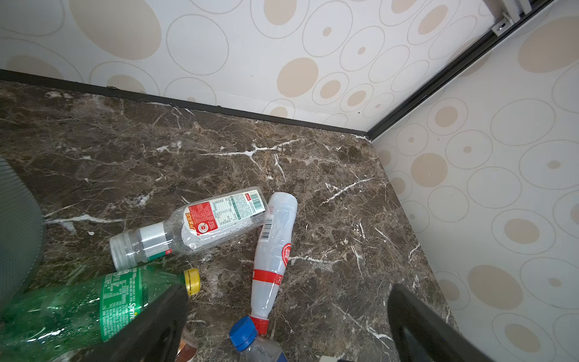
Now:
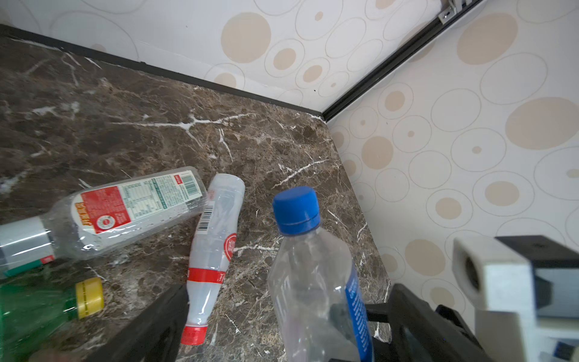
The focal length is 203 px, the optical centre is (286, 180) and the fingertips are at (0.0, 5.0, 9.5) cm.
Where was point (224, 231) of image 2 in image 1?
[281, 241]
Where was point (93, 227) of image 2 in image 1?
[196, 230]
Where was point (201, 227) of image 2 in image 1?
[264, 236]
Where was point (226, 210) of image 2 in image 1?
[283, 223]
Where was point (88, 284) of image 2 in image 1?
[191, 271]
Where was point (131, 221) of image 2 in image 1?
[218, 228]
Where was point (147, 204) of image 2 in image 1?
[227, 216]
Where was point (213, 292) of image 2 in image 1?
[273, 292]
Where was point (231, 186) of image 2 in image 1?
[287, 203]
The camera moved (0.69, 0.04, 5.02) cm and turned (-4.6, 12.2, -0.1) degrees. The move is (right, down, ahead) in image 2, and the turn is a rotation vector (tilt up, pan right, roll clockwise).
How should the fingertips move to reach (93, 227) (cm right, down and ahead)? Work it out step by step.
In image 1: (196, 230)
Lens distortion: small
Corrected for the turn = (196, 230) rotated by (4.6, -12.2, 0.1) degrees = (140, 218)
Parallax in x = 140 − 93 = 47 px
Pixels from centre = 140 − 286 = -146 px
Depth = (focal length × move right − pixels from centre × move ahead) / parallax = (203 × 0.69 − (-146) × 5.02) / 47 = (140.07 − (-732.92)) / 47 = 872.99 / 47 = 18.6 cm
Right of the camera ≈ -17.8 cm
Down from the camera ≈ 4.0 cm
From the fingertips = (right, down, depth) − fingertips = (-17.8, 4.0, 18.6) − (0.0, 5.0, 9.5) = (-17.8, -1.0, 9.1) cm
Between the fingers? no
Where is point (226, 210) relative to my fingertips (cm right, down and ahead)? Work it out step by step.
In image 1: (283, 223)
Lens distortion: small
Corrected for the turn = (283, 223) rotated by (4.6, -12.2, 0.1) degrees = (239, 207)
Parallax in x = 239 − 226 = 13 px
Pixels from centre = 239 − 286 = -47 px
Depth = (focal length × move right − pixels from centre × move ahead) / parallax = (203 × 0.69 − (-47) × 5.02) / 13 = (140.07 − (-235.94)) / 13 = 376.01 / 13 = 28.9 cm
Right of the camera ≈ -8.6 cm
Down from the camera ≈ 3.9 cm
From the fingertips = (right, down, depth) − fingertips = (-8.6, 3.9, 28.9) − (0.0, 5.0, 9.5) = (-8.6, -1.1, 19.4) cm
Between the fingers? no
